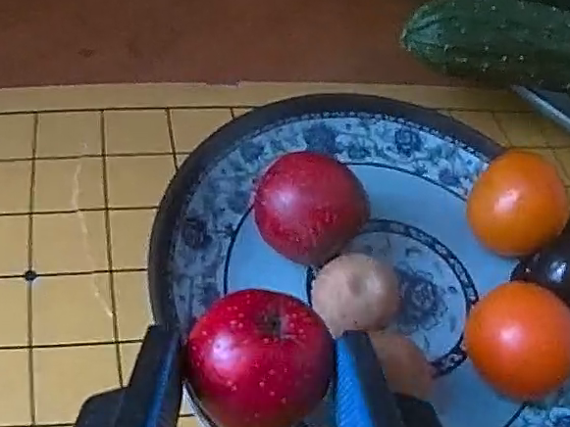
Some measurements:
Which horizontal direction should the fruit plate located at 415,161 be moved so that it is in the centre of the image, not off to one side? left
On the screen, to get to the fruit plate located at 415,161, which vertical direction does the red apple located at 263,359 need to take? up
If the red apple located at 263,359 stays put, does the fruit plate located at 415,161 need a nudge closer to the camera or farther from the camera to meet it? closer
Going by the photo, to move the red apple located at 263,359 to where the fruit plate located at 415,161 is, would you go right or left? right
Is the red apple located at 263,359 more than 0.013 m in width? yes
